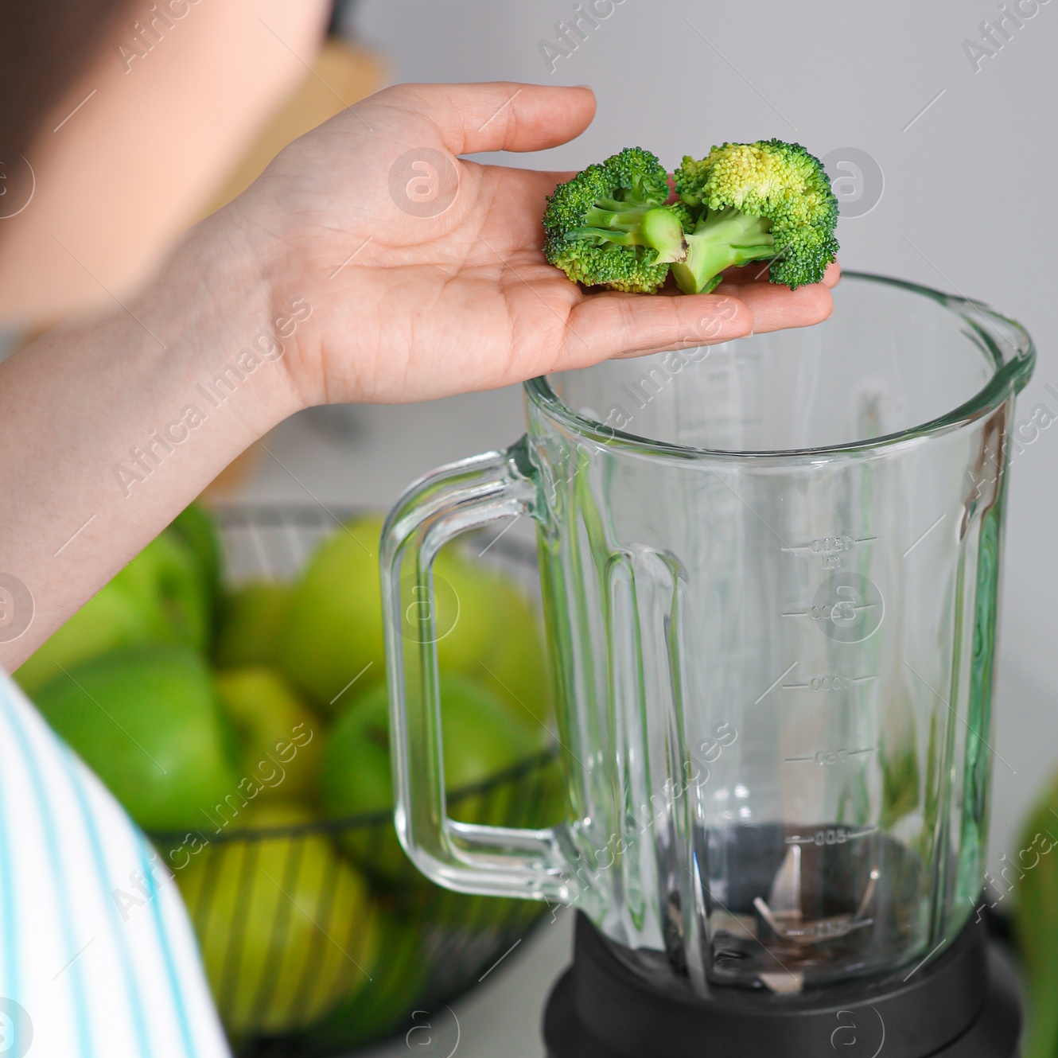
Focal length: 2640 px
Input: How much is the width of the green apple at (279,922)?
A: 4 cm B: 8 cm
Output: B
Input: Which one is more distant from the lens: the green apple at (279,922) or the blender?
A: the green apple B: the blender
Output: A
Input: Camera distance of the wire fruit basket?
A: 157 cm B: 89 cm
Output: B
